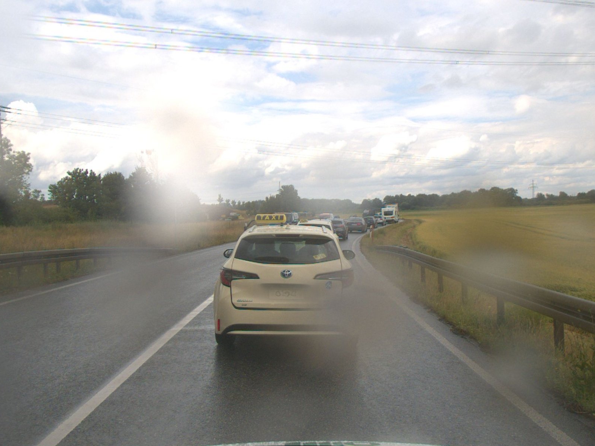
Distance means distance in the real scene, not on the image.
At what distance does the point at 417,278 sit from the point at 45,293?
838 cm

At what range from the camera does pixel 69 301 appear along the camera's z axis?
11265 millimetres

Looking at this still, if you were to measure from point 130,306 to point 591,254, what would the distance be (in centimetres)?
2790

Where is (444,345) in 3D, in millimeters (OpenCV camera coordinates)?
(1830, 1455, 7456)

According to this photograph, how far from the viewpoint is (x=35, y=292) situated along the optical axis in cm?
1257

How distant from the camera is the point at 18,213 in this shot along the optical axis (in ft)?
245

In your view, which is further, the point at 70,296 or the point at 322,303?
the point at 70,296

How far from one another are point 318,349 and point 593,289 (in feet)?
48.2

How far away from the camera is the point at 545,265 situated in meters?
27.4

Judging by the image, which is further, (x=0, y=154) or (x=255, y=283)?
(x=0, y=154)

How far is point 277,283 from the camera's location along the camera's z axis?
6.40m

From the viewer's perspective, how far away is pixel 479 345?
765cm

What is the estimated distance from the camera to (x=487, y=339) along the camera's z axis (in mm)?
7560

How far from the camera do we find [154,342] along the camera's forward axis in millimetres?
7574

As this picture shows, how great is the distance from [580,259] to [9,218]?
67.2 meters

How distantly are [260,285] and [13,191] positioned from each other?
73.8 m

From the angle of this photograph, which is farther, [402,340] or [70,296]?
[70,296]

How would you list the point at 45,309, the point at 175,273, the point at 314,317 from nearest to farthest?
the point at 314,317, the point at 45,309, the point at 175,273

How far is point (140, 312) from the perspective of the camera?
1013cm

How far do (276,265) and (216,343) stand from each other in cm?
106

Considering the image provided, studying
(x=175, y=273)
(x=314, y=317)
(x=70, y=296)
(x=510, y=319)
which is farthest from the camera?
(x=175, y=273)

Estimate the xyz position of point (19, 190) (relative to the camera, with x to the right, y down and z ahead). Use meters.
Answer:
(-33.33, -3.76, 72.09)

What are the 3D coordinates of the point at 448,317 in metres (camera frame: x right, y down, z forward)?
(2.36, 1.42, 9.39)
